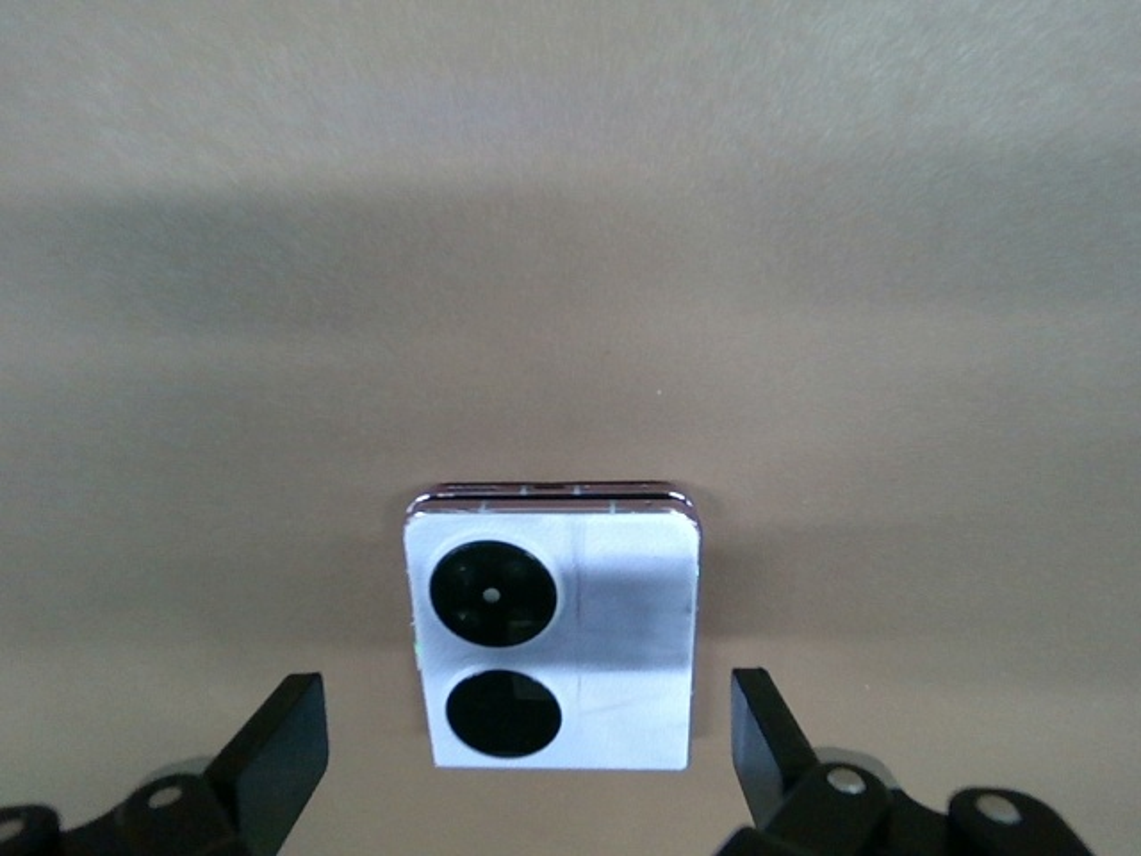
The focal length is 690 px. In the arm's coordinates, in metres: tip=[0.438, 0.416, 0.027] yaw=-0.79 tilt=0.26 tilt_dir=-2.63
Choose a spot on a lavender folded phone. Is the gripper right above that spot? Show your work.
Lavender folded phone: pixel (549, 637)
Spot straight below the gripper: (535, 643)
Error right in the image ~ 0.003 m
Error up in the image ~ 0.001 m
Image right, in the arm's axes = (cos(yaw), sin(yaw)) = (cos(-0.79), sin(-0.79)) = (0.704, -0.710)
Image up, in the arm's axes = (-sin(yaw), cos(yaw)) = (0.710, 0.704)
Move = error right * image right + error up * image up = 0.003 * (0.704, -0.710) + 0.001 * (0.710, 0.704) = (0.003, -0.001) m
New position = tip + move = (0.438, 0.416) + (0.003, -0.001) = (0.441, 0.415) m
Length of the move = sqrt(0.003**2 + (-0.001)**2) = 0.003 m
Lined up (within 0.02 m)? 0.003 < 0.02, so yes
